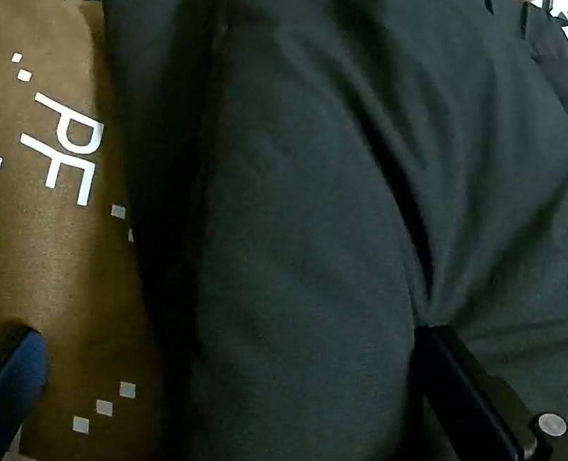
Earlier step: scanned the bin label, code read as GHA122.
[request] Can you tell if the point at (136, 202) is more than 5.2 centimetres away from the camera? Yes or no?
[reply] Yes.
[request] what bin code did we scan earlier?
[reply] GHA122
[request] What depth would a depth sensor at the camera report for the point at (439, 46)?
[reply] 11.8 centimetres.
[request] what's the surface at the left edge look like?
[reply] brown with white letters and small pale squares
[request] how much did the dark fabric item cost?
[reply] can't tell from the photo
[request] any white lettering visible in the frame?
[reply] yes, on the left side
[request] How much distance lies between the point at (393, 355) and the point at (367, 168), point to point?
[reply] 4.7 centimetres.
